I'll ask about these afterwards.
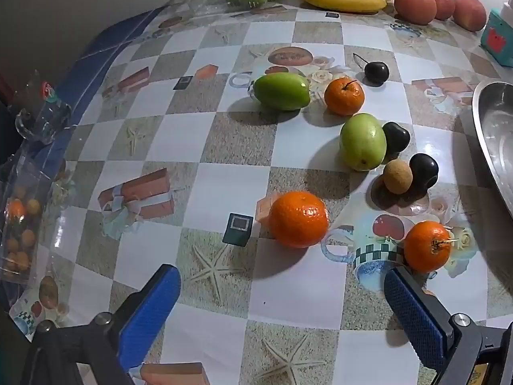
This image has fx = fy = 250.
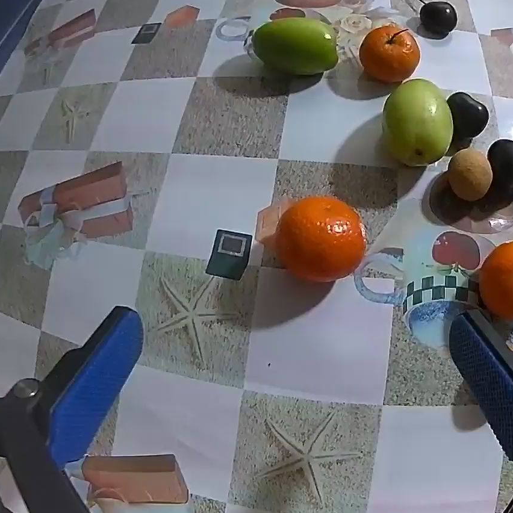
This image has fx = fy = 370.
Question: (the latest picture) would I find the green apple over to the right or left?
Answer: right

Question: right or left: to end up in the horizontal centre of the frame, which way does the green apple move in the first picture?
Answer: left

